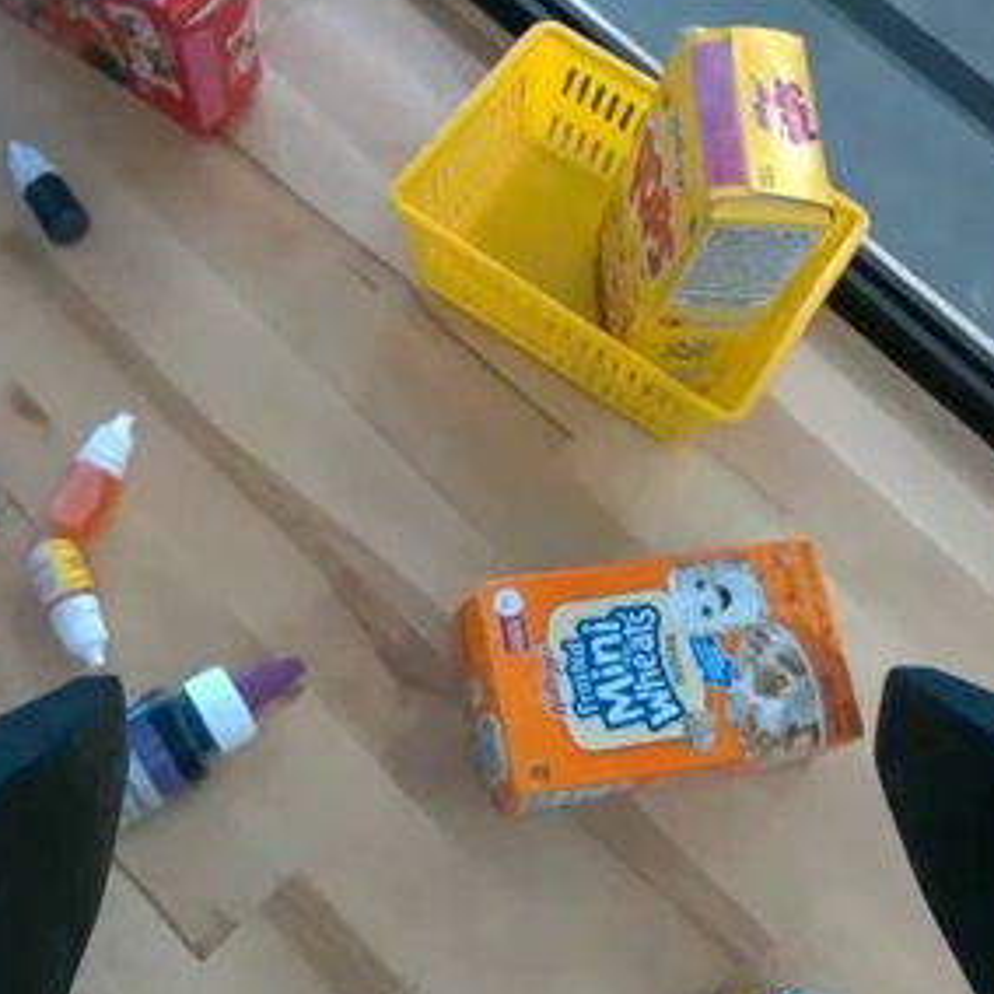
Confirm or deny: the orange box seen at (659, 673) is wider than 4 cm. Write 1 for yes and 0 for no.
1

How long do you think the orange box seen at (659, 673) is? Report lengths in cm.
12.6 cm

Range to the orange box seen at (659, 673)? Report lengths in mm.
377 mm

